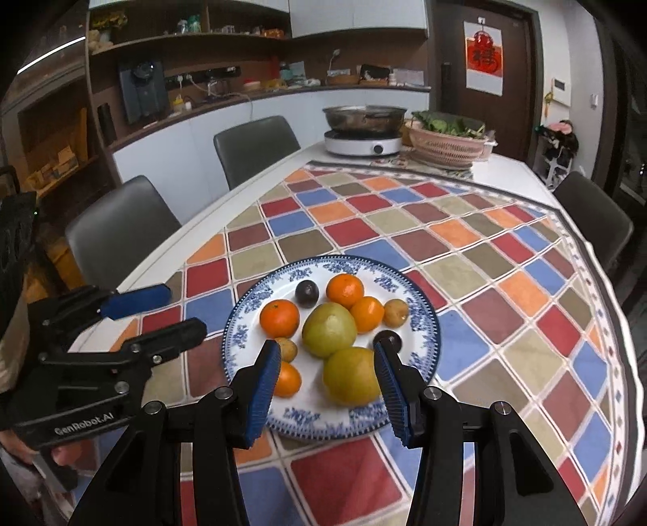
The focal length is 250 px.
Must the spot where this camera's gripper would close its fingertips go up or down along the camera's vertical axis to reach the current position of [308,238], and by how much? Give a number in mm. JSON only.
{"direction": "up", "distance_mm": 98}

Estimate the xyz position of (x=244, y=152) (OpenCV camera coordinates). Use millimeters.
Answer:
(-291, -444, 762)

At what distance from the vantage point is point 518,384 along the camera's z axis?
177mm

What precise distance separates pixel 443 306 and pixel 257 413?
9.59 inches

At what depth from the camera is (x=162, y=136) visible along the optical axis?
71.6 centimetres

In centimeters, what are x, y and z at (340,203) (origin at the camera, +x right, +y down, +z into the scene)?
(2.5, -14.2, 45.7)

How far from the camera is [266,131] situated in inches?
32.21

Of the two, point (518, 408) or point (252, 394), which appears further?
point (518, 408)

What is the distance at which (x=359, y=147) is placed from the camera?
629 mm

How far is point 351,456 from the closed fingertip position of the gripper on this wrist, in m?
0.110

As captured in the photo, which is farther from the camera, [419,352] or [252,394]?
[419,352]

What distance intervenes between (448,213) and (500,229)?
0.104 meters

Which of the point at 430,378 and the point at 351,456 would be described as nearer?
the point at 351,456

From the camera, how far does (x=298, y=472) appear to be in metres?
0.152

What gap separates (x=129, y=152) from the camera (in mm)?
611

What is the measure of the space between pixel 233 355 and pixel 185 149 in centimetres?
102.7

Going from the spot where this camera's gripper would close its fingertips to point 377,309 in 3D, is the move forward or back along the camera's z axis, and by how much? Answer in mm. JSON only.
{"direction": "forward", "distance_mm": 100}

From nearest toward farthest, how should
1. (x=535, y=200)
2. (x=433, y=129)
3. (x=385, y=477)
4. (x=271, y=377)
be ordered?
1. (x=271, y=377)
2. (x=385, y=477)
3. (x=535, y=200)
4. (x=433, y=129)

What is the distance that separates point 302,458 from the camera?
0.162 m

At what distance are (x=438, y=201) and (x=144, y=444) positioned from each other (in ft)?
1.735

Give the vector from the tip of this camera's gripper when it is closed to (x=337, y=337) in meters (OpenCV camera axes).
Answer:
(0.008, 0.012, 0.074)

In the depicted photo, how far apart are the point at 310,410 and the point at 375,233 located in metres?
0.275

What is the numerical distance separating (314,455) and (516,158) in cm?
252.2

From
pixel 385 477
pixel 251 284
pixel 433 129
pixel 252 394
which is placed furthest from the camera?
pixel 433 129

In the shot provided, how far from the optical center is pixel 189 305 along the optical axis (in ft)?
0.973

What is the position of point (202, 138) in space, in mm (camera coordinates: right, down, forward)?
(-567, -639, 899)

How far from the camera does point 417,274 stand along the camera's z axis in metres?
0.303
